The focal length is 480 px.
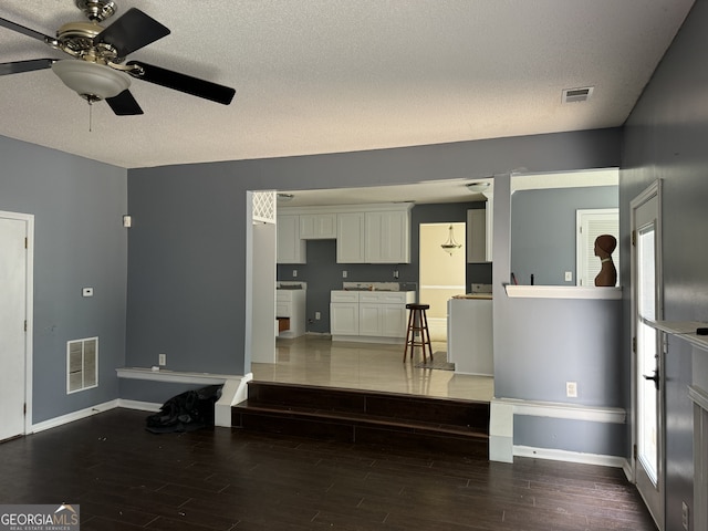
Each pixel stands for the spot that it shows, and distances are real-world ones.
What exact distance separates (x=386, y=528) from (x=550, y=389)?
6.16 feet

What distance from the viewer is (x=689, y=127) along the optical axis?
213 centimetres

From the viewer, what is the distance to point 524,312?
3.99 metres

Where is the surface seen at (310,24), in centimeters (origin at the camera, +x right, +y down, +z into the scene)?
(-20, -112, 225)

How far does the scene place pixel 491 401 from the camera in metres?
4.01

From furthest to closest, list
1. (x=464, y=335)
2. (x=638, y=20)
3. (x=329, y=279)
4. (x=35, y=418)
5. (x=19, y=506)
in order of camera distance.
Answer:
(x=329, y=279)
(x=464, y=335)
(x=35, y=418)
(x=19, y=506)
(x=638, y=20)

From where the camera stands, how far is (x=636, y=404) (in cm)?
332

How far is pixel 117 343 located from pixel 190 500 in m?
2.67

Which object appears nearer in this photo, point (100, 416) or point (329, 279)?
point (100, 416)

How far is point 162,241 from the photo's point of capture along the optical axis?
5.18 meters

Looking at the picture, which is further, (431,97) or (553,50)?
(431,97)

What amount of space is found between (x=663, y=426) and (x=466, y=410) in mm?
1741

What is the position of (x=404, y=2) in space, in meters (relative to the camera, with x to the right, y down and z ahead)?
(0.22, -1.12, 2.07)

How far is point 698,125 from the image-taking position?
6.61 ft

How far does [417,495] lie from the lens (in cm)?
317

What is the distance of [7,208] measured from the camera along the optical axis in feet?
13.3

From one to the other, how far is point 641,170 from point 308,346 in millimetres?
5287

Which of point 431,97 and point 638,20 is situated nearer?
point 638,20

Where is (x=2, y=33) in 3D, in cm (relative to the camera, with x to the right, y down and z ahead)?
(-170, -112, 234)

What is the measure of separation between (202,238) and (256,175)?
2.88 ft

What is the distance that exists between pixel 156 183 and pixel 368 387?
3.11 meters

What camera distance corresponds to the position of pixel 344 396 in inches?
176

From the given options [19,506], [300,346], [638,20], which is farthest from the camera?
[300,346]
